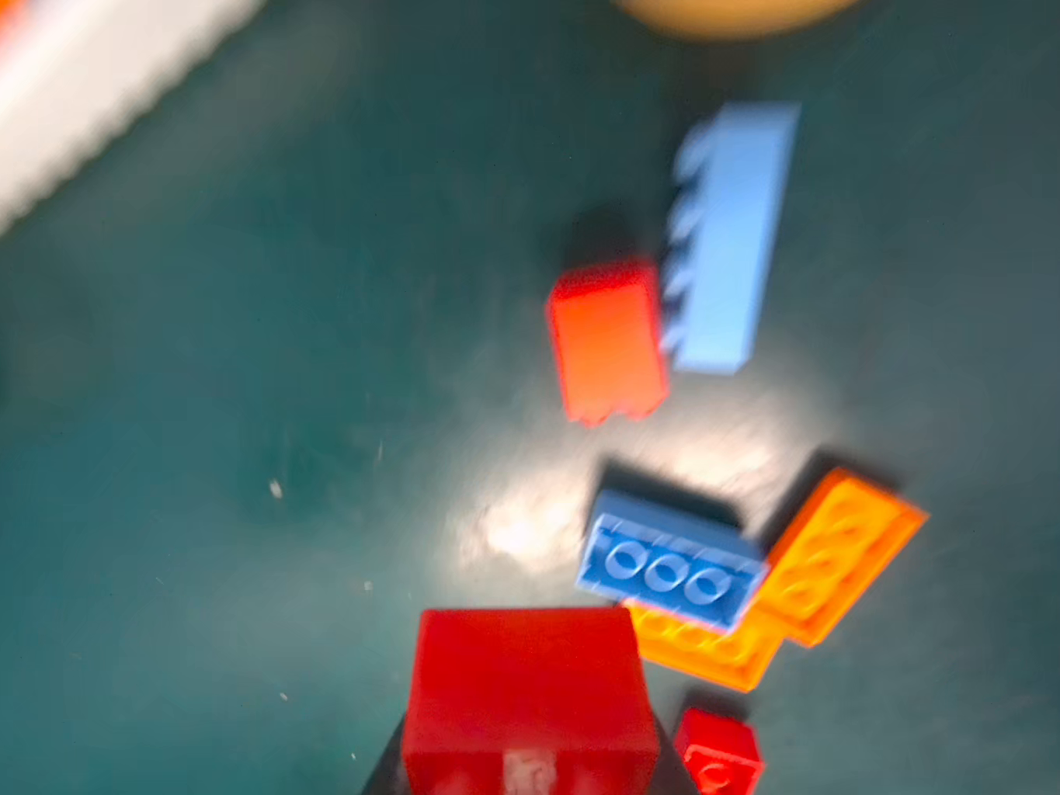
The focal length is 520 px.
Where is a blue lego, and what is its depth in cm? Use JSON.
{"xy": [662, 557], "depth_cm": 20.1}
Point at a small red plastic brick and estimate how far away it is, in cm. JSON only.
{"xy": [714, 742], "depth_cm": 23.8}
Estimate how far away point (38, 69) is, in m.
0.157
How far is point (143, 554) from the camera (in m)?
0.283
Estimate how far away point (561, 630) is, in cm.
7.3
